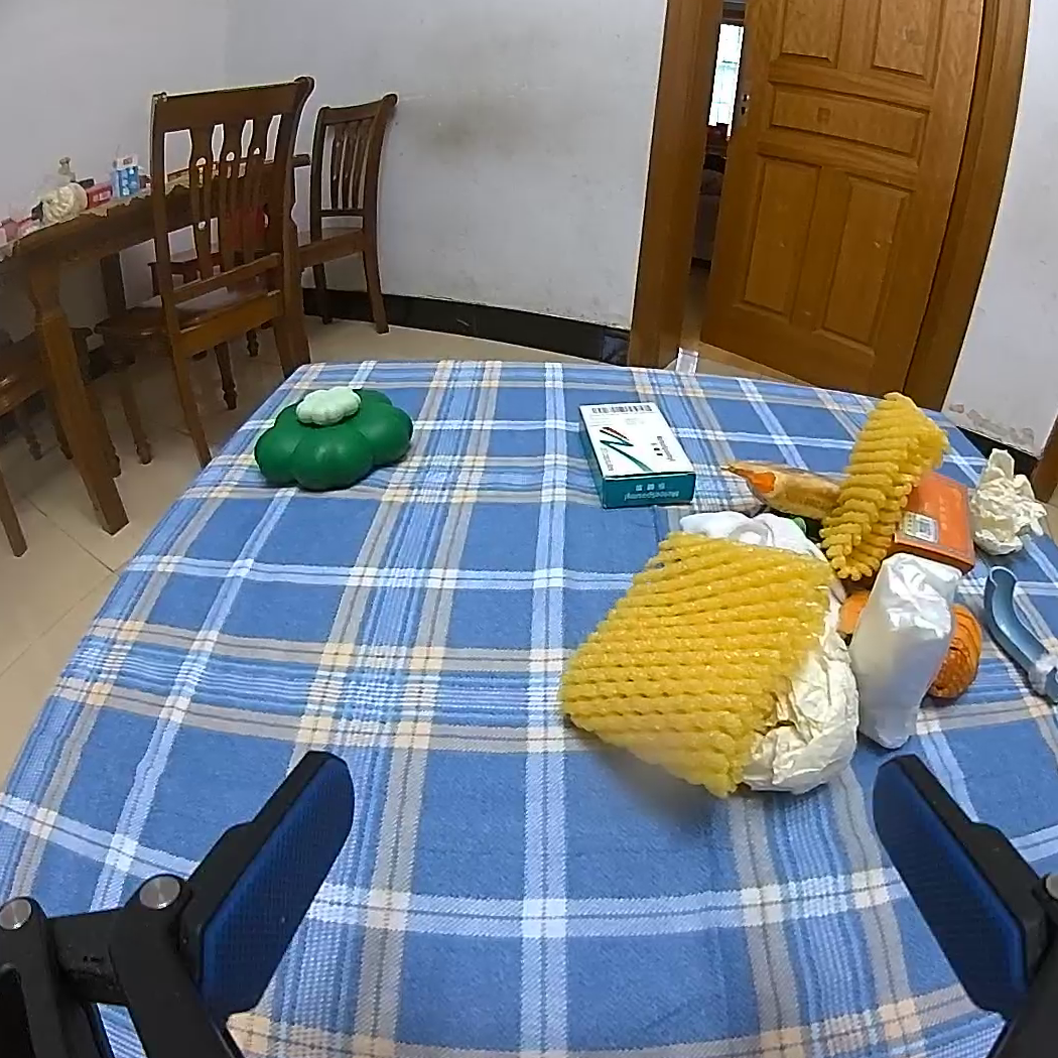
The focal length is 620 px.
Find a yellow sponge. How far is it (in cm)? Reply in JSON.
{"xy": [677, 678], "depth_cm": 18.7}
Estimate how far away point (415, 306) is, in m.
2.077
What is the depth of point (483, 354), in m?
1.943
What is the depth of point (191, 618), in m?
0.237
